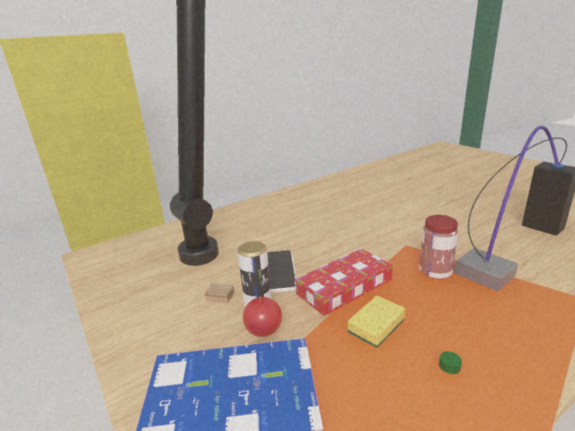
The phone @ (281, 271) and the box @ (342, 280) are 0.154 m apart.
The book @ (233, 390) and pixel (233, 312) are 0.202 m apart.
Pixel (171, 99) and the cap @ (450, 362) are 2.611 m apart.
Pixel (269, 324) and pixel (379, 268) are 0.266 m apart.
